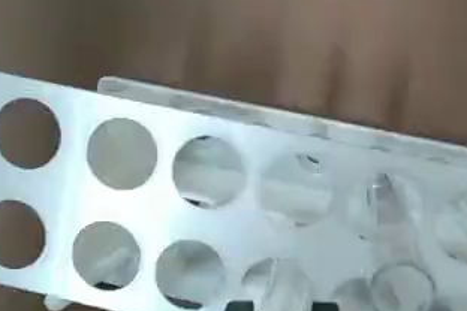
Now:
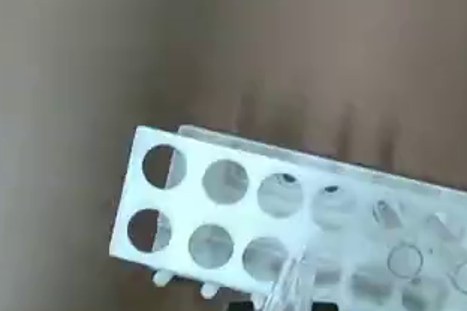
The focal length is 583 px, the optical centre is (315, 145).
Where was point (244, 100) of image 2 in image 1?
[191, 39]
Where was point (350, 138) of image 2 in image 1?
[342, 83]
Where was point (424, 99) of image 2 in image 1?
[447, 25]
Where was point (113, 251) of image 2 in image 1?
out of view
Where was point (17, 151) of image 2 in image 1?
out of view
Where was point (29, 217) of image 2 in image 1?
out of view
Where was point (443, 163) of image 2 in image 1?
out of view
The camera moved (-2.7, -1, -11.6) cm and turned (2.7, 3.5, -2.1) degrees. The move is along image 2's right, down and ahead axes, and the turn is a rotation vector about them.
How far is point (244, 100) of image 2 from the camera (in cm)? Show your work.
Same point in image 1: (191, 39)
Lens distortion: small
Corrected for the turn = (191, 39) rotated by (-2.7, -3.5, 2.1) degrees = (158, 61)
Shift in x = 158 - 244 = -86 px
Pixels from centre = 158 - 315 = -157 px
Depth = (focal length × move right - pixels from centre × move ahead) / shift = (583 × (-2.7) - (-157) × (-11.6)) / (-86) = (-1574.1 - 1821.2) / (-86) = -3395.3 / (-86) = 39.5 cm
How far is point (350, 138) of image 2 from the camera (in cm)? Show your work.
Same point in image 1: (342, 83)
Lens distortion: small
Corrected for the turn = (342, 83) rotated by (-2.7, -3.5, 2.1) degrees = (308, 111)
Shift in x = 308 - 350 = -42 px
Pixels from centre = 308 - 315 = -7 px
Depth = (focal length × move right - pixels from centre × move ahead) / shift = (583 × (-2.7) - (-7) × (-11.6)) / (-42) = (-1574.1 - 81.2) / (-42) = -1655.3 / (-42) = 39.4 cm
